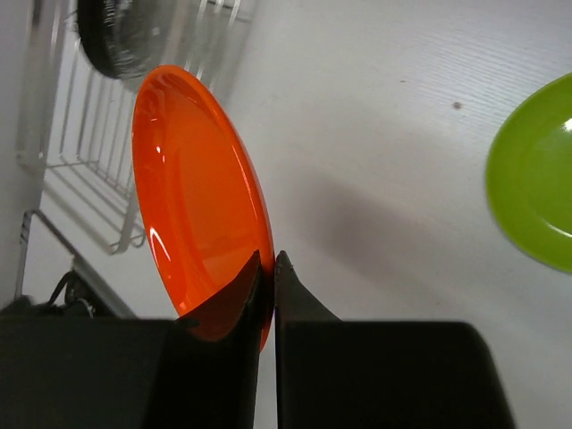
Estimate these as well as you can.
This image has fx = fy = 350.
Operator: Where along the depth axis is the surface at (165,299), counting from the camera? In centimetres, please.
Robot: Approximately 55.4cm.
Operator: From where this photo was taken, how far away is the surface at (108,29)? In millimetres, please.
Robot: Around 351mm.
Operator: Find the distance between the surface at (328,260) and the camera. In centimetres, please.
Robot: The surface at (328,260) sits about 38.8cm away.
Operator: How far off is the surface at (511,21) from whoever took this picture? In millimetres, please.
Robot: Somewhere near 279mm.
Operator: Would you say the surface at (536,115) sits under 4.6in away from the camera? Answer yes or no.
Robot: no
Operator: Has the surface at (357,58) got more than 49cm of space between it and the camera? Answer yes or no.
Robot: no
